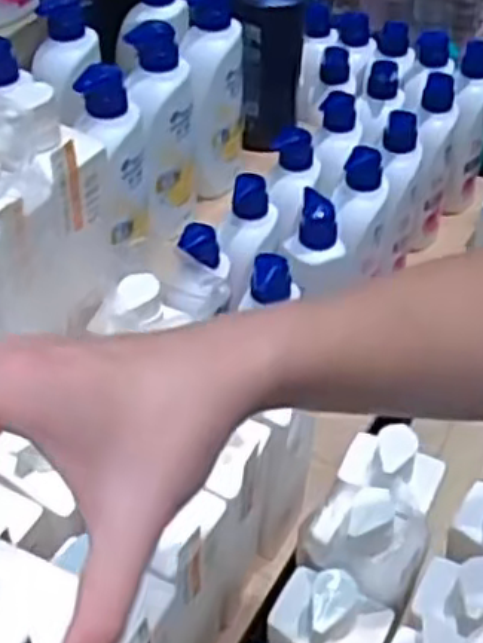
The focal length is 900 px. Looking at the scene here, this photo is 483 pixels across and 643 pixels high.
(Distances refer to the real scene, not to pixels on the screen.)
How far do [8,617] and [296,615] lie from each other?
0.427 metres

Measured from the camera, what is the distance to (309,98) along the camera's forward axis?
1.102 metres

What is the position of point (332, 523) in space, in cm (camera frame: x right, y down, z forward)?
(7.3, 16.4, 75.7)

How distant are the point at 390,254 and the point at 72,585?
2.297 feet

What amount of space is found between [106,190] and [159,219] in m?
0.142

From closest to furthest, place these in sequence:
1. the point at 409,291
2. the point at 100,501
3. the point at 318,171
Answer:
the point at 100,501
the point at 409,291
the point at 318,171

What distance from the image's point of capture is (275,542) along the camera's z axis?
0.820 metres

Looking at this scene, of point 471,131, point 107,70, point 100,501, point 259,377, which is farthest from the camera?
point 471,131

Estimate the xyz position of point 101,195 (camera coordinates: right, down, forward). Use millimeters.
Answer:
(-114, -103, 723)

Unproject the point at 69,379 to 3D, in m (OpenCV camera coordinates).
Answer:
(-0.062, 0.021, 0.323)

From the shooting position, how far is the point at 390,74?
3.344 feet

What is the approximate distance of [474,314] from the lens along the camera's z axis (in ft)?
1.337

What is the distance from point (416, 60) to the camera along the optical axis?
109.7 cm

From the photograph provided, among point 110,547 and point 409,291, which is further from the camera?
point 409,291

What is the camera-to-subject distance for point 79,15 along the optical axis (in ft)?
2.880

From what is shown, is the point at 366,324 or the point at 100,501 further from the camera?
the point at 366,324

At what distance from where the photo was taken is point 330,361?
1.266 feet

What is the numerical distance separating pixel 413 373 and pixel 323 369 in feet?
0.159

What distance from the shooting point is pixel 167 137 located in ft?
2.707

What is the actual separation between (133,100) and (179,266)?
15.9cm

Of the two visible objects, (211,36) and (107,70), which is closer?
(107,70)

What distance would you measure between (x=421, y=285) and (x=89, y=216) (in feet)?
1.232

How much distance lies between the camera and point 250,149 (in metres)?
1.010
